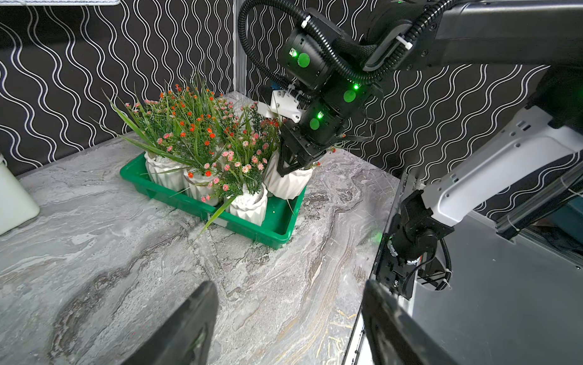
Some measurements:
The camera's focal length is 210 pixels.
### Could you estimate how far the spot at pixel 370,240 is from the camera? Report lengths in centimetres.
51.1cm, roughly.

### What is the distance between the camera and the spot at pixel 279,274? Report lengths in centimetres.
I'd say 41.6cm.

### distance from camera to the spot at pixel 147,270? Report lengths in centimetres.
The camera is 37.7cm from the spot at pixel 147,270.

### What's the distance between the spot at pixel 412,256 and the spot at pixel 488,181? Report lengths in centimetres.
19.7cm or so.

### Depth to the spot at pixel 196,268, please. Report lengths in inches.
It's about 15.5in away.

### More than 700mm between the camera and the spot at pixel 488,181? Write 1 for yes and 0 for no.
0

